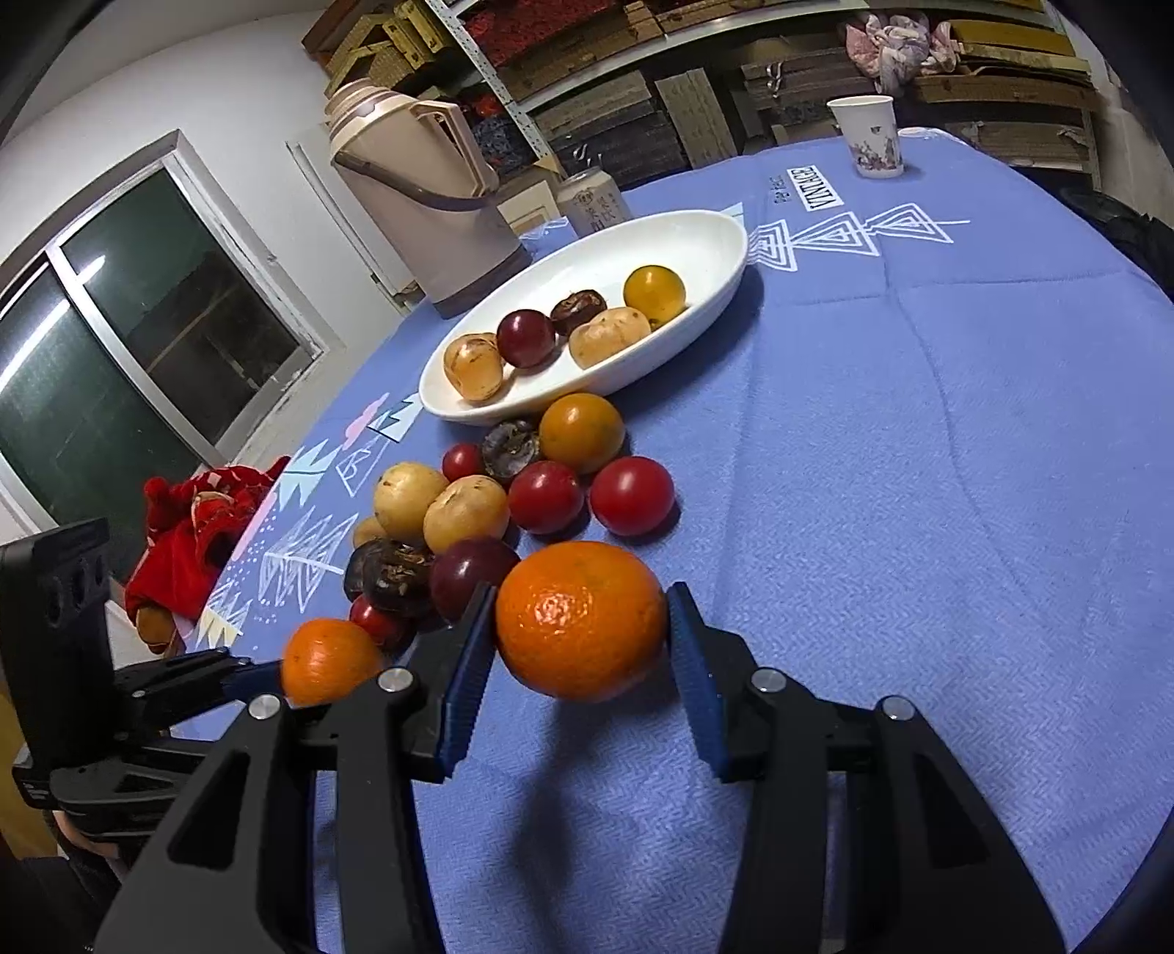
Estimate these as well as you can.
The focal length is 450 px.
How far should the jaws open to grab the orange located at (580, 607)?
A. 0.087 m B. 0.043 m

B

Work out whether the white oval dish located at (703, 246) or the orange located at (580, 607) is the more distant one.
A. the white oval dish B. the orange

A

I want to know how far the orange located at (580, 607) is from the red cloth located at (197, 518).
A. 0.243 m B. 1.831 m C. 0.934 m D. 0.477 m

C

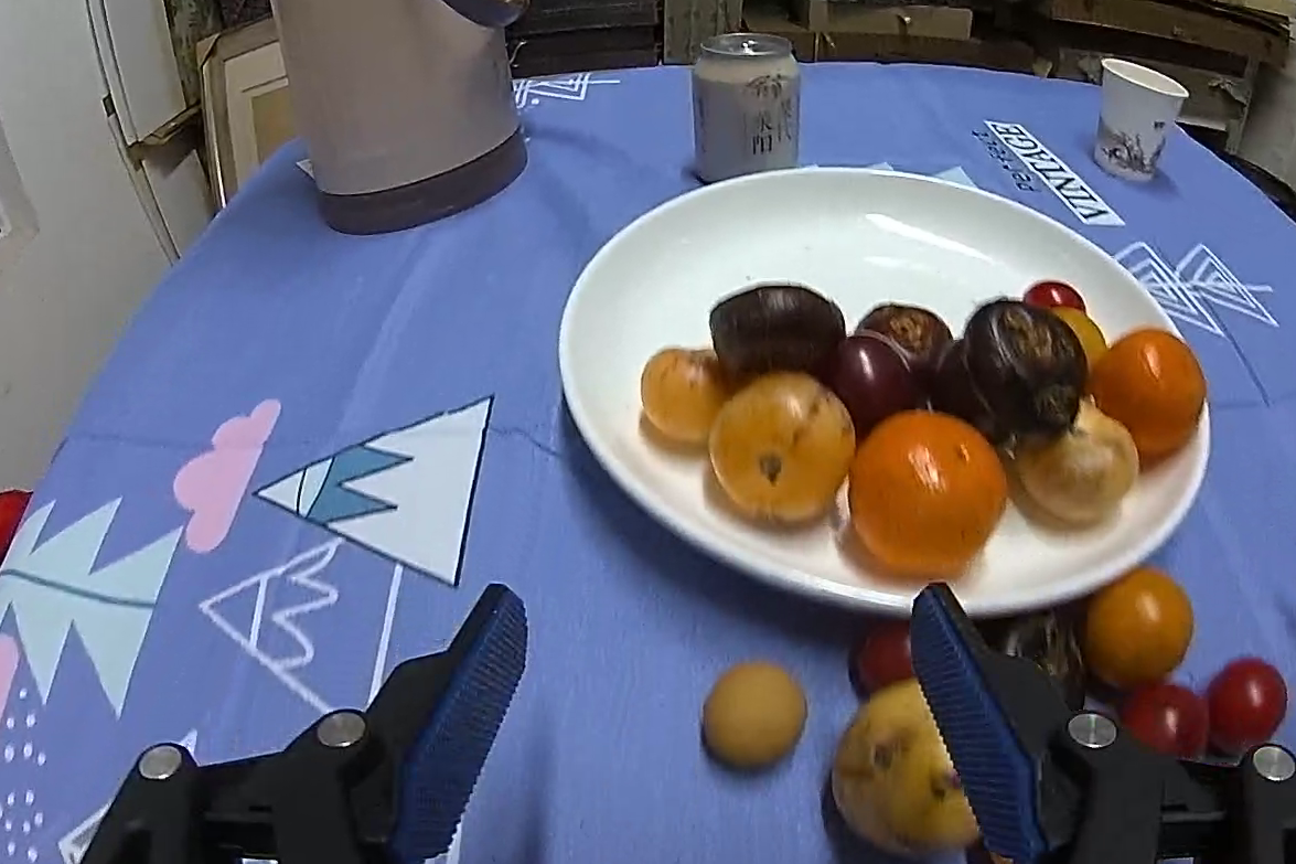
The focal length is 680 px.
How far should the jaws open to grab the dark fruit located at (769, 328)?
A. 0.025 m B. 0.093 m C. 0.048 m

A

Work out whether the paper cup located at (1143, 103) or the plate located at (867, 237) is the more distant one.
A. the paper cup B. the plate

A

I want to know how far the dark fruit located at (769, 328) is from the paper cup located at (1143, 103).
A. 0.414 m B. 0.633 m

A

